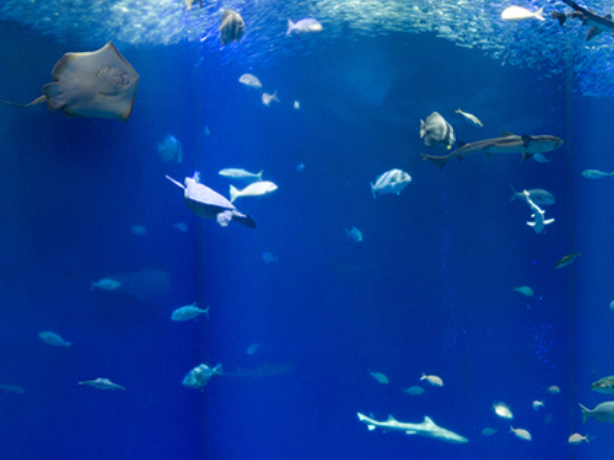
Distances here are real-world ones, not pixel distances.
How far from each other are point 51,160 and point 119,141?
1.03 meters

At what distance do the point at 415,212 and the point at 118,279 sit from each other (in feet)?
17.8

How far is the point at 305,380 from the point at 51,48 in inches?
298

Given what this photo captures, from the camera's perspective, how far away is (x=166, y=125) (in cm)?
1033

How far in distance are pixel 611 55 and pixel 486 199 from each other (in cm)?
327

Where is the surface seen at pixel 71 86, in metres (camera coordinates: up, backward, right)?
(0.97, -4.25, -1.55)

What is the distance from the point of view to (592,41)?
865cm

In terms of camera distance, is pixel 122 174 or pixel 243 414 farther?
pixel 243 414

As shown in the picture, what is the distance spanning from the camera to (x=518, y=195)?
6301 mm

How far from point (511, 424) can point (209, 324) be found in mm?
6248

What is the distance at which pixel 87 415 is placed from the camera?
11.0 meters

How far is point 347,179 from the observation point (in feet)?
37.5

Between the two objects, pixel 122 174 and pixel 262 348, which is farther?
pixel 262 348

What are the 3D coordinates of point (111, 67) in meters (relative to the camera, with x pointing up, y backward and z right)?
(1.10, -4.19, -1.28)

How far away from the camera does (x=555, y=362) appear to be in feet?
36.0

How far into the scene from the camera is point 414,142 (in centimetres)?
1082

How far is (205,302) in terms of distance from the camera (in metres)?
11.3

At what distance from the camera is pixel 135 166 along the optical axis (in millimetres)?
10359

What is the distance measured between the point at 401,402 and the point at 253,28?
7.94 meters

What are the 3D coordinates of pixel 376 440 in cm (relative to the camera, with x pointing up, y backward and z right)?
(-455, -1289, 156)
